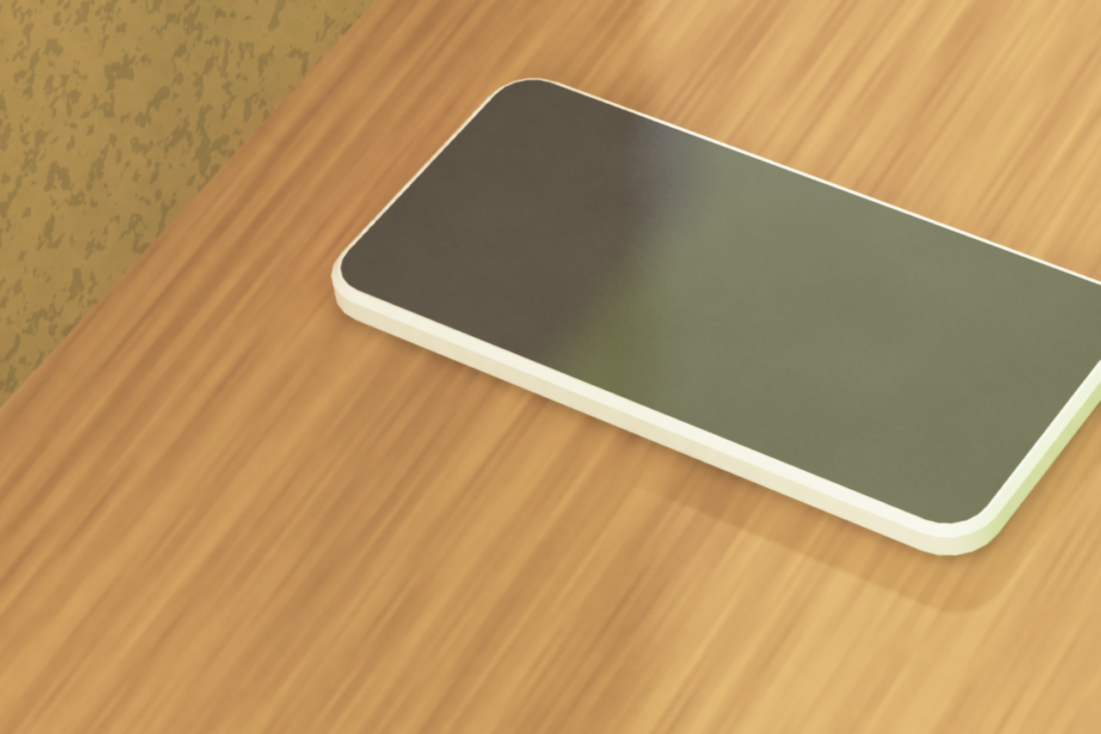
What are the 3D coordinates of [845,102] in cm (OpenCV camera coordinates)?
(6.1, -5.5, 92.0)

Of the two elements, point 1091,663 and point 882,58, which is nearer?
point 1091,663

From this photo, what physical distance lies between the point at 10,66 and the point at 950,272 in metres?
0.19

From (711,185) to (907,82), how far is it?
0.181ft

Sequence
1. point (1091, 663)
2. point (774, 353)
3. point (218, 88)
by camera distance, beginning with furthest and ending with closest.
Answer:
point (218, 88) > point (774, 353) > point (1091, 663)

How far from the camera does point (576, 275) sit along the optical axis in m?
0.88

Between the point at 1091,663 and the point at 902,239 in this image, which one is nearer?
the point at 1091,663

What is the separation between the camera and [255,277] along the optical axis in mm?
903

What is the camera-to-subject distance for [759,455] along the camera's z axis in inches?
33.11

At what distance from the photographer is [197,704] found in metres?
0.82

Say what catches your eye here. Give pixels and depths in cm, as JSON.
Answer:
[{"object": "phone", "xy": [737, 313], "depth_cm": 86.8}]

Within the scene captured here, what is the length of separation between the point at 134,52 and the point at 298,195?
53mm

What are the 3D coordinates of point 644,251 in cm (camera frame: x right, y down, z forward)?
(1.9, -2.3, 88.4)

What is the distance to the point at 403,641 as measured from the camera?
2.718ft

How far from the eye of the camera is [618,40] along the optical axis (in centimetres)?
94.2

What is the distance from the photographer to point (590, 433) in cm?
86.1

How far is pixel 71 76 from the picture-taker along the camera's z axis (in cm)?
86.9

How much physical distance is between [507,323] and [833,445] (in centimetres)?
7.4
